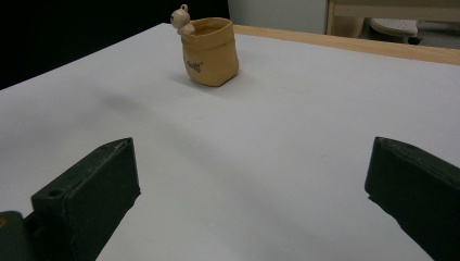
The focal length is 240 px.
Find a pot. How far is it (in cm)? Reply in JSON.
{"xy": [211, 51], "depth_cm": 31.3}
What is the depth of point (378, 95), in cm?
27.1
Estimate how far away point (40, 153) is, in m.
0.294
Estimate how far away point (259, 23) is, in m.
1.611
